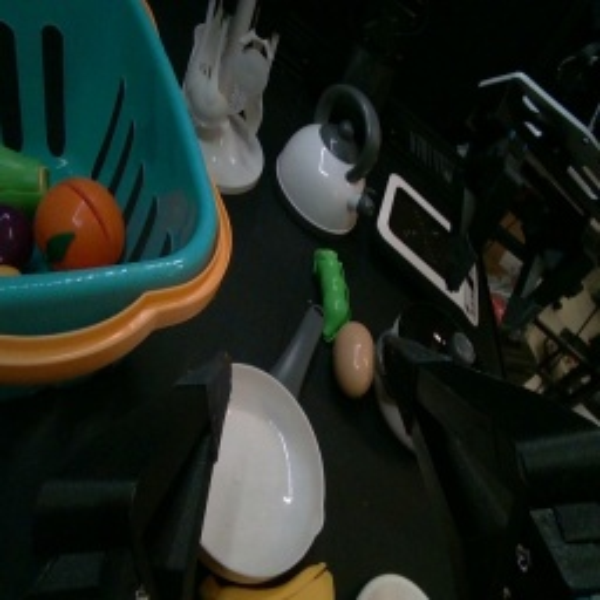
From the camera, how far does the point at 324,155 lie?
46.4 cm

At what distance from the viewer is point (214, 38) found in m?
0.38

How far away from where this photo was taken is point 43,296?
0.14m

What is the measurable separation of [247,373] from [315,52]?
56.8 centimetres

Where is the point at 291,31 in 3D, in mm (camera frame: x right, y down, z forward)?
(-18, -390, 699)

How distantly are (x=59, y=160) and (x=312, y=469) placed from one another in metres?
0.29

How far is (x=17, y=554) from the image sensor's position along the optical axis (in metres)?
0.20

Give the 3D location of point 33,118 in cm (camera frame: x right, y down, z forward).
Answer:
(-21.8, -11.3, 29.6)

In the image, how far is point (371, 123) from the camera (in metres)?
0.46

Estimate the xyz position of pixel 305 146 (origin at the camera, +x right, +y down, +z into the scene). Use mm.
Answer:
(6, -148, 464)

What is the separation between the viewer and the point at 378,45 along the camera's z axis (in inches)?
22.82

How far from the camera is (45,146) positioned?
12.05 inches

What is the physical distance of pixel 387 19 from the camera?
1.839 feet

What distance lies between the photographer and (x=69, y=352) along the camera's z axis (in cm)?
13.6
